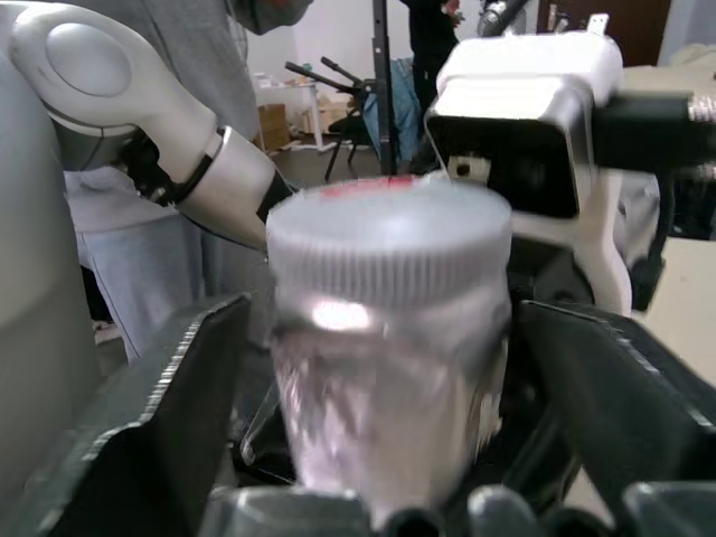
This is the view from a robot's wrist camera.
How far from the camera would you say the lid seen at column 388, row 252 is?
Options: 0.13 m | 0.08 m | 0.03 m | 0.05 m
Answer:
0.08 m
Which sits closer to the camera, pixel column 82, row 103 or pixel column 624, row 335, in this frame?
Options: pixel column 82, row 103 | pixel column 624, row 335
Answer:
pixel column 624, row 335
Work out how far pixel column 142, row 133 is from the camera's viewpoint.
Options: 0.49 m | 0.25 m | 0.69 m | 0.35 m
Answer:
0.25 m
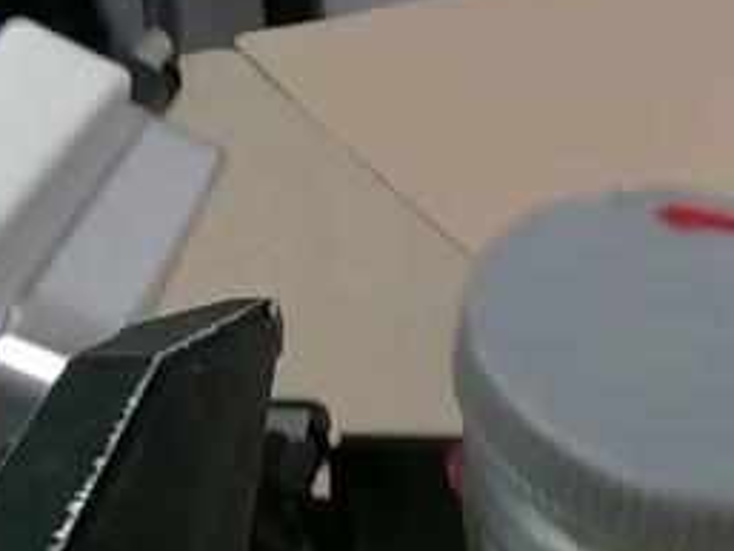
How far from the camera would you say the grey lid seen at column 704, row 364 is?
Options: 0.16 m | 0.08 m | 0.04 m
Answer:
0.08 m
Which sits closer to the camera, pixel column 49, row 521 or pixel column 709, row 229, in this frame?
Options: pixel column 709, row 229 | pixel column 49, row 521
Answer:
pixel column 49, row 521
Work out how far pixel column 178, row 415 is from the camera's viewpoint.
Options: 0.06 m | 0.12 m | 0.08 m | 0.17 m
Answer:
0.08 m
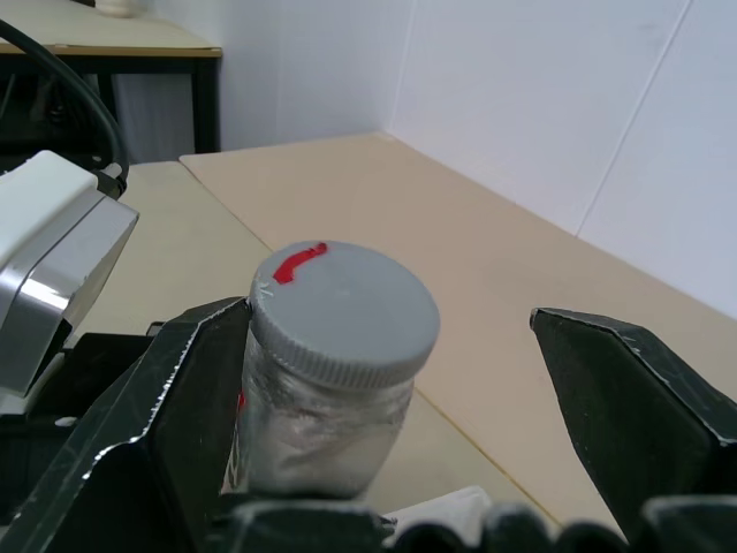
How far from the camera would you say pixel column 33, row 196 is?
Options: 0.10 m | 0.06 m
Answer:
0.10 m
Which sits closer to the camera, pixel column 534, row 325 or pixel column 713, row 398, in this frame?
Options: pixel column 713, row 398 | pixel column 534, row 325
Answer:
pixel column 713, row 398
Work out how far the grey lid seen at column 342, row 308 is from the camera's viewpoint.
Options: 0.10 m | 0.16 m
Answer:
0.10 m
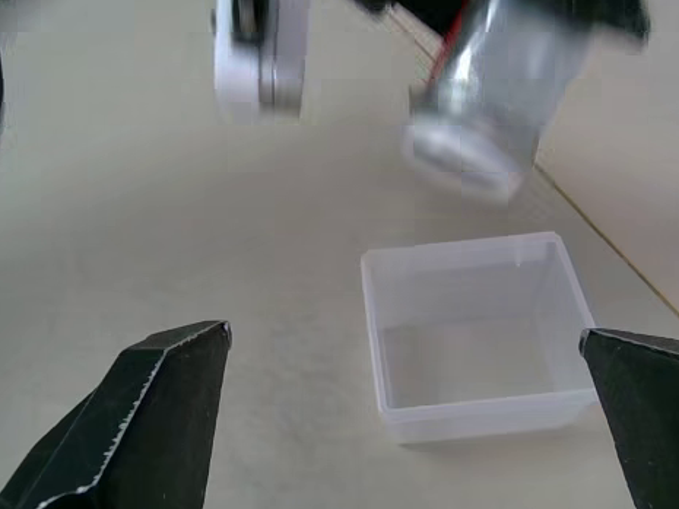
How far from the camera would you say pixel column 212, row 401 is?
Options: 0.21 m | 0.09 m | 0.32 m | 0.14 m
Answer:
0.09 m
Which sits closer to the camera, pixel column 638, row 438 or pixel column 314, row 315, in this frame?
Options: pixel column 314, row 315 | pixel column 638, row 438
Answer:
pixel column 638, row 438
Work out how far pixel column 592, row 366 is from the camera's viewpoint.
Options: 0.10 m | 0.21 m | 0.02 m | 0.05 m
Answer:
0.10 m
